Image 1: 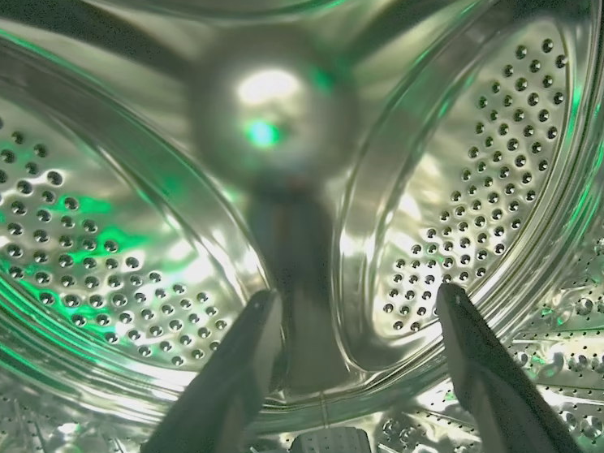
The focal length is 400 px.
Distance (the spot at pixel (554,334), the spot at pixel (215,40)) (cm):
31.8
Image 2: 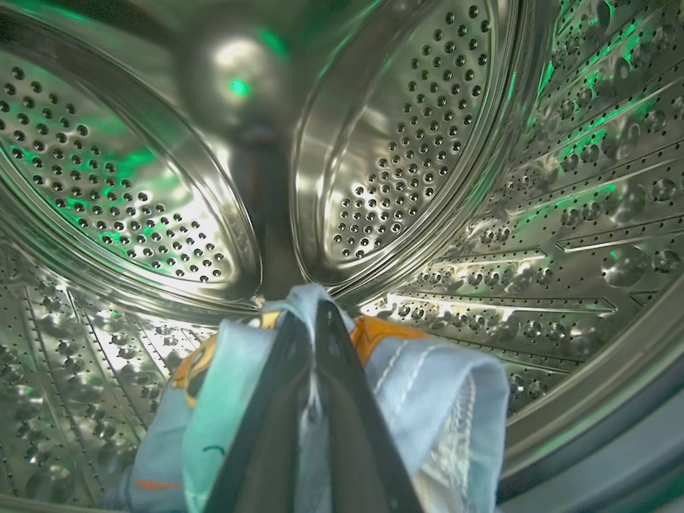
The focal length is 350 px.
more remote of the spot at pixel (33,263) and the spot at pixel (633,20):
spot at pixel (33,263)
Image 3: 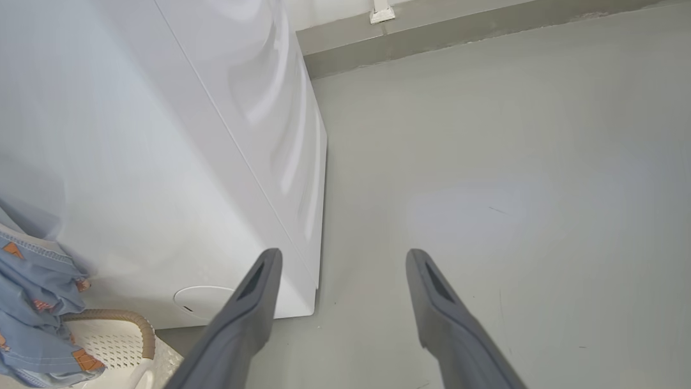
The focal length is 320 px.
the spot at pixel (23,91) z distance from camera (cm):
18.6
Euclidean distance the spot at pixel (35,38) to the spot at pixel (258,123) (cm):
18.5
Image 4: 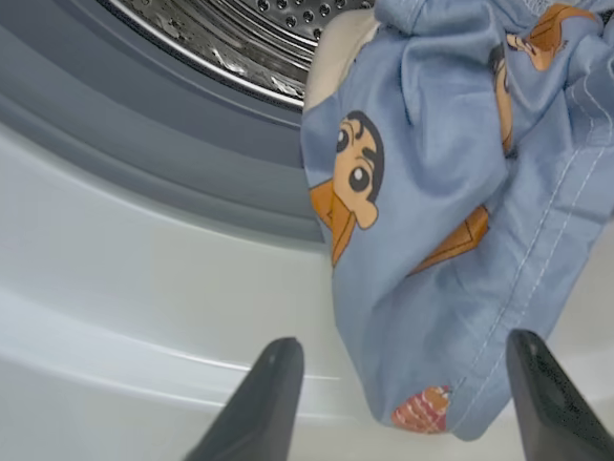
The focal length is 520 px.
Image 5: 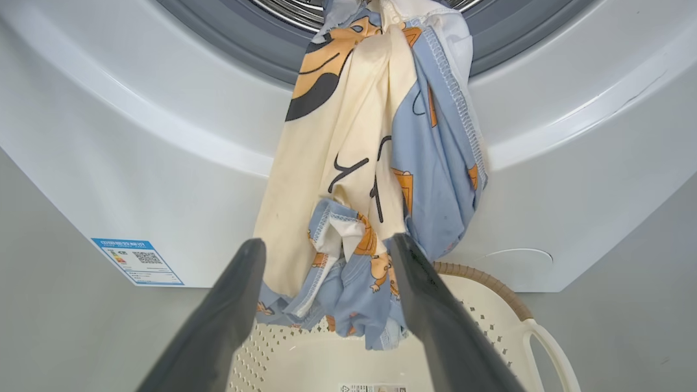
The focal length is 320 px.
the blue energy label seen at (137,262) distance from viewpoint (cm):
36.6
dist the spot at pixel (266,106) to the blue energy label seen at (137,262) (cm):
26.9
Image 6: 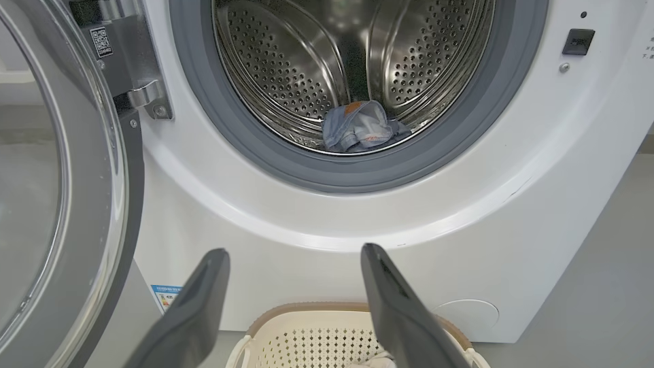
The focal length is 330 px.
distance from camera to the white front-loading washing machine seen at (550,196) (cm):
38.8
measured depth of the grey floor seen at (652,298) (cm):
63.4
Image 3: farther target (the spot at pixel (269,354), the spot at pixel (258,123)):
spot at pixel (269,354)
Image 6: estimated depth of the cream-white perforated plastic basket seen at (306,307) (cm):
45.7
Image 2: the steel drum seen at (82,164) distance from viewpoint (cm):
32.1
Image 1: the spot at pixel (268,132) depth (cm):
26.7
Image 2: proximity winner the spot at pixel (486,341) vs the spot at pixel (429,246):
spot at pixel (486,341)
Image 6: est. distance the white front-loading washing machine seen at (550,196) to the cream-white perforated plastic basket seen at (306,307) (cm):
32.8
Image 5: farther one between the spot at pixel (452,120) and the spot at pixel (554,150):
spot at pixel (554,150)
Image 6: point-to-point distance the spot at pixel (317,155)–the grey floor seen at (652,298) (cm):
70.6
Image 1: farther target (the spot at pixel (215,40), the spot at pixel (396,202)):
spot at pixel (396,202)
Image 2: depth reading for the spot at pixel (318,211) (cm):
36.6
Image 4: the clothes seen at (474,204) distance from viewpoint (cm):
14.8
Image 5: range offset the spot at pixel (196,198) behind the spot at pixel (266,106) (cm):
4.5
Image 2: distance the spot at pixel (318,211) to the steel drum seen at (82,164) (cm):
23.6
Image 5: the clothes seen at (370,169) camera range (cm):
20.7
